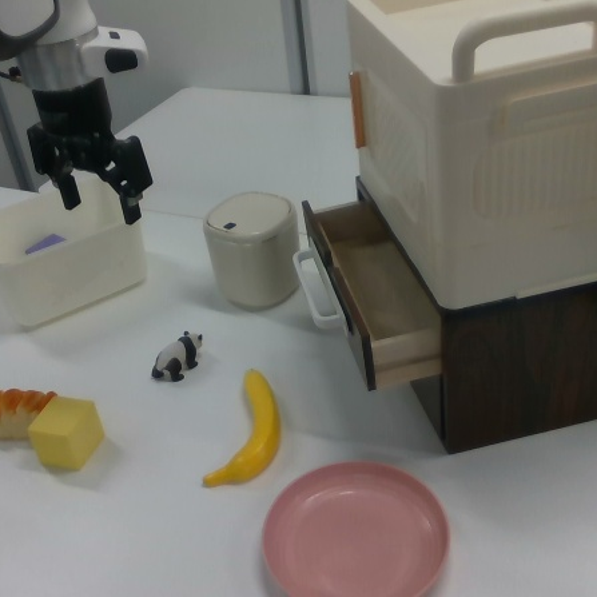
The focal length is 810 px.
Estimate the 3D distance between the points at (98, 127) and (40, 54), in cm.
9.8
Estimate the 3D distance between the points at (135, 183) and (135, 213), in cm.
4.8
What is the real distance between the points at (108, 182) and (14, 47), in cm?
20.0
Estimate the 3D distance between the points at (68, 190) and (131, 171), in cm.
12.5
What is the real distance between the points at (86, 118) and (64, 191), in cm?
13.2
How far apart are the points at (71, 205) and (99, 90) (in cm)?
16.9
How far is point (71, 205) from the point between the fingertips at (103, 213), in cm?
4.5
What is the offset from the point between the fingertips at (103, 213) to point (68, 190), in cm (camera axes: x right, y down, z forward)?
-4.2, -2.7, 0.5
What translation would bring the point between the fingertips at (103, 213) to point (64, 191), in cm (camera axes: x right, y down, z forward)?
-4.5, -2.5, 0.0
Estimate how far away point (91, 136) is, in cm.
86.6
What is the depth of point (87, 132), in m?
0.852
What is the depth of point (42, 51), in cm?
79.0
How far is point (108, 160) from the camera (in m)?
0.893
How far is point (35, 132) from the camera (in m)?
0.910
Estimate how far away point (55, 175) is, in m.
0.933
